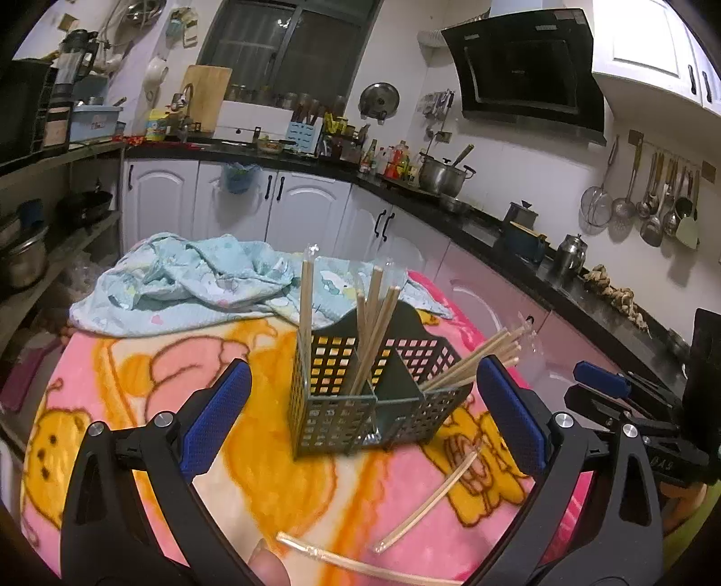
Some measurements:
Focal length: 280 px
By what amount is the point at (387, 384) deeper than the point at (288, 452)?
around 4.7 cm

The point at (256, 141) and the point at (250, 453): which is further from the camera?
the point at (256, 141)

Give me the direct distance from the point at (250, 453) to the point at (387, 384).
around 16.9 cm

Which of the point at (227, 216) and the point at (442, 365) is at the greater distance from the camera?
the point at (227, 216)

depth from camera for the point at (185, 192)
around 110.9 cm

